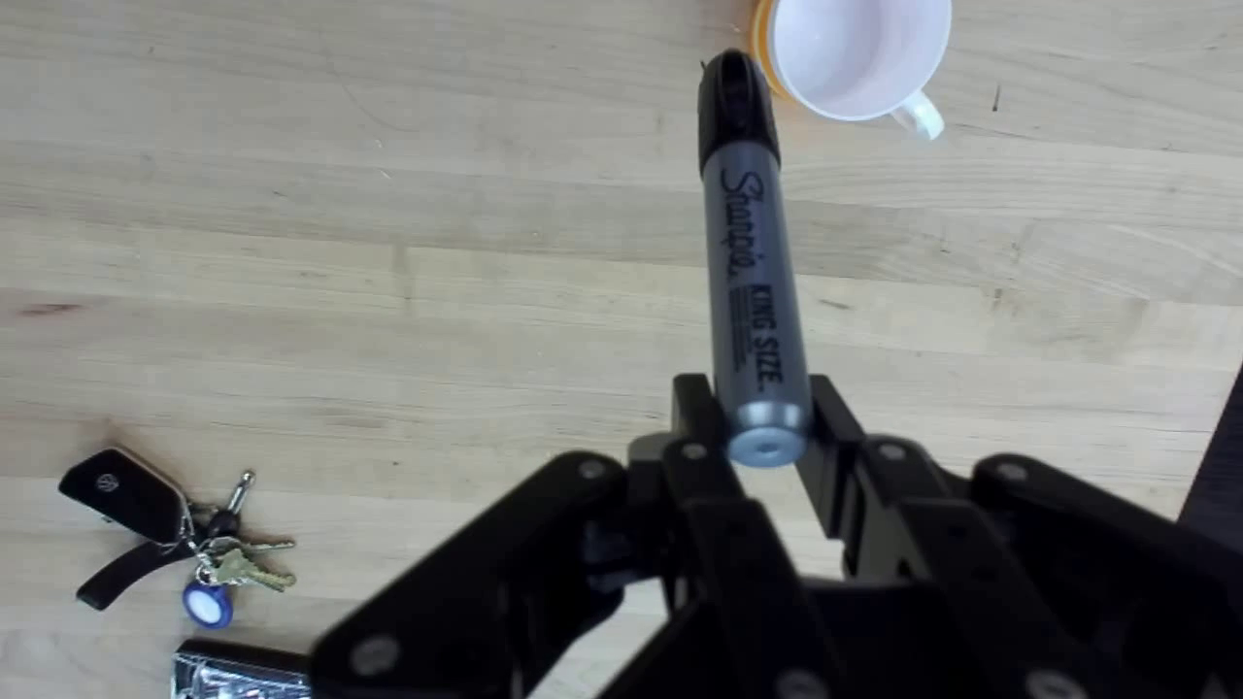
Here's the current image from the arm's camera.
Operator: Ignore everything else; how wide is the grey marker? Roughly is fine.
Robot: Just about 2cm.
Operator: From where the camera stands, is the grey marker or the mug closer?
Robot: The grey marker is closer to the camera.
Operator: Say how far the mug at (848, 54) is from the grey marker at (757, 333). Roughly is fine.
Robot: I'd say 22cm.
